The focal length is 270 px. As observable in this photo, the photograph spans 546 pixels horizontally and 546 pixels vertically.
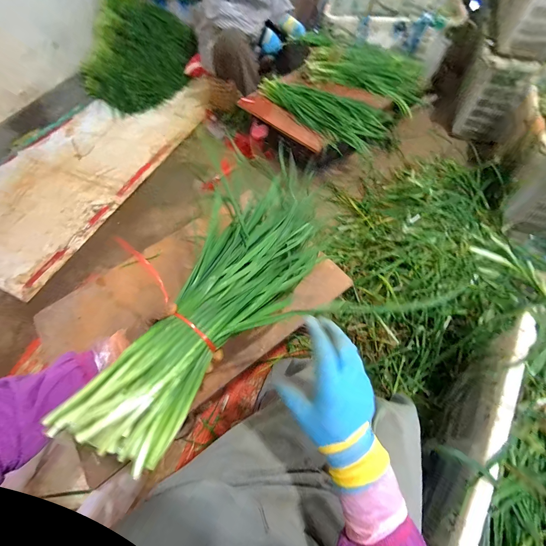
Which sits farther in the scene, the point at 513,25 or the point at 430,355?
the point at 513,25

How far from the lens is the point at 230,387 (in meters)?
0.823

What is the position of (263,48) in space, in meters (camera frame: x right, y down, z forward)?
(-0.048, -1.082, 1.288)

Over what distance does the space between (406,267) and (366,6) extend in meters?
1.765

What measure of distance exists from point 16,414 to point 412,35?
1.930 metres

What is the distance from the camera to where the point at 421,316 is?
0.772m

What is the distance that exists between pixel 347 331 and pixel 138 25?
89.94 inches

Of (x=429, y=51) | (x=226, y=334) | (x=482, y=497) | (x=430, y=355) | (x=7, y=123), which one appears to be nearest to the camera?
(x=226, y=334)

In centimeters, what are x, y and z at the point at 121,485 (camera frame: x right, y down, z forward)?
(-34.1, 47.8, 59.9)

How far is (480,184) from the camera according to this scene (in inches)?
40.69

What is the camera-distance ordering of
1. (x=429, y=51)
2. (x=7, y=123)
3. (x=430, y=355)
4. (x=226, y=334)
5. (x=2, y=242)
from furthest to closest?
(x=7, y=123) > (x=429, y=51) > (x=2, y=242) > (x=430, y=355) > (x=226, y=334)

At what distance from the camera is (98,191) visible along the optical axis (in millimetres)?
1366

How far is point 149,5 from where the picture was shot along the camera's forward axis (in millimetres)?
1691

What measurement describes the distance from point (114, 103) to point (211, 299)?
1997 mm

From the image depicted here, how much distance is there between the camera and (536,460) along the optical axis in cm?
47.0

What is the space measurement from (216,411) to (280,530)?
51.3 centimetres

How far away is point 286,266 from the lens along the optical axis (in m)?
0.427

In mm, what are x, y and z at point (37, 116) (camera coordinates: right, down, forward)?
(-1471, -977, 1661)

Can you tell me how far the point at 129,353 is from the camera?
29.8 centimetres

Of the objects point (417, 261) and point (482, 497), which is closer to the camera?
point (482, 497)

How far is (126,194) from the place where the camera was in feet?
4.326

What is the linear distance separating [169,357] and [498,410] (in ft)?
1.791

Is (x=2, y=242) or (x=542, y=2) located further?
(x=2, y=242)
